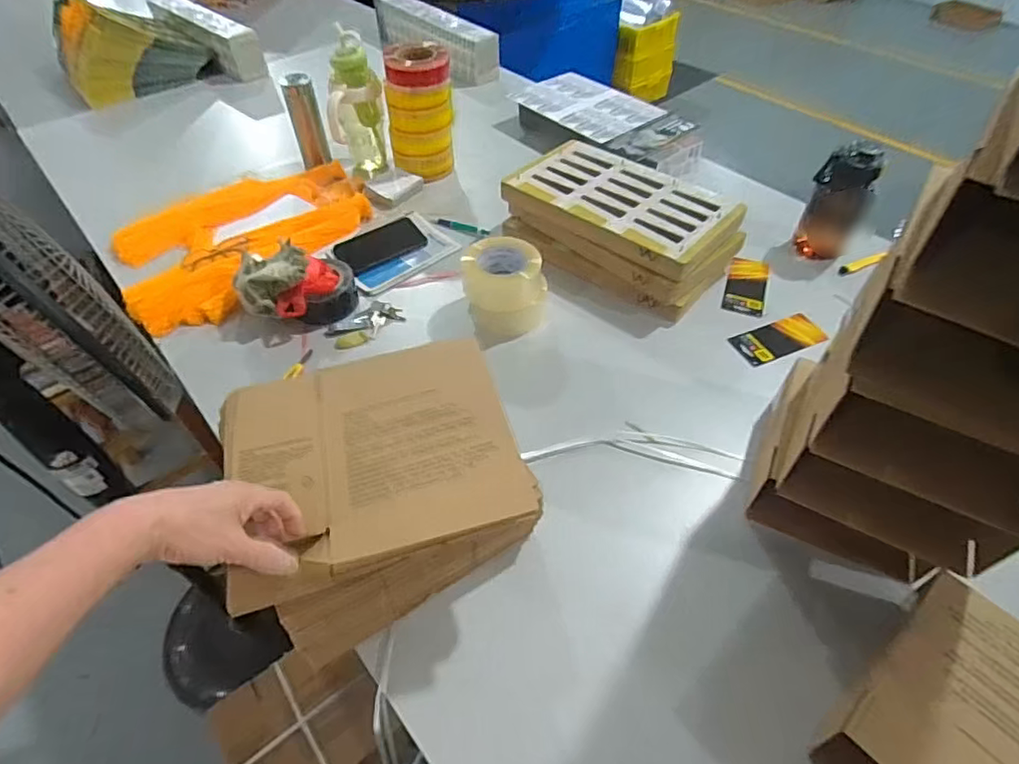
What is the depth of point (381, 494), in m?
0.560
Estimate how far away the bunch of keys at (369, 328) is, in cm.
93.3
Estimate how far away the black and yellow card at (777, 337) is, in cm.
91.0
